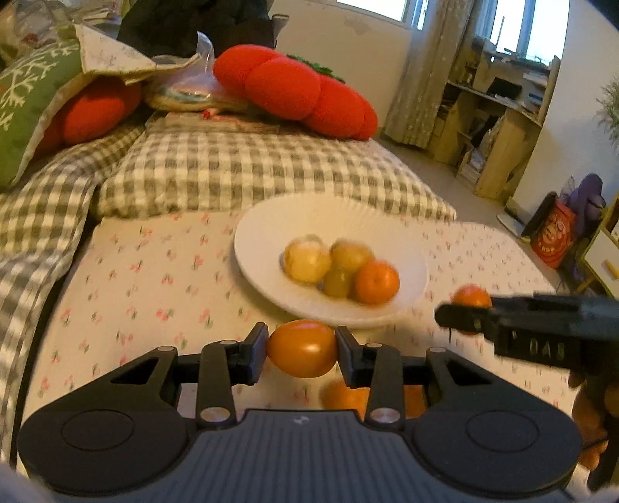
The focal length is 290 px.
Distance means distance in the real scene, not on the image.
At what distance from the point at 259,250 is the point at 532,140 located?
2211 millimetres

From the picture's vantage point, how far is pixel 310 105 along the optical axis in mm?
437

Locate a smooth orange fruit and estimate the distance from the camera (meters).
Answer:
[301, 348], 0.136 meters

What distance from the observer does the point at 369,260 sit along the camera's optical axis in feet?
0.929

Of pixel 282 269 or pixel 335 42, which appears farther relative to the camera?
pixel 335 42

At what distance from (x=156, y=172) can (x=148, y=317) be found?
0.199 m

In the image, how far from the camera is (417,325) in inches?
11.56

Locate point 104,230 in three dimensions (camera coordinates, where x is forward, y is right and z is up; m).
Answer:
(0.317, -0.259, 0.045)

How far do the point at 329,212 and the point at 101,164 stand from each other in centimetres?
37.4

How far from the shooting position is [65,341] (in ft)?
0.655

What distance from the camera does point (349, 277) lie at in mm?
269

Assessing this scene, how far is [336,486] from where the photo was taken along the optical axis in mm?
40

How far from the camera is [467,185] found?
5.827 ft

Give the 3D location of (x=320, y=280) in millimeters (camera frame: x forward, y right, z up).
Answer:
(280, 20, -15)

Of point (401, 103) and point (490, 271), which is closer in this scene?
point (490, 271)

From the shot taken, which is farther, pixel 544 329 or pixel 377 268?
pixel 377 268

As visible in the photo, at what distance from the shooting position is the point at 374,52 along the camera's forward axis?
1809 millimetres

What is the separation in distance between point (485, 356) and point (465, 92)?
240.1 cm
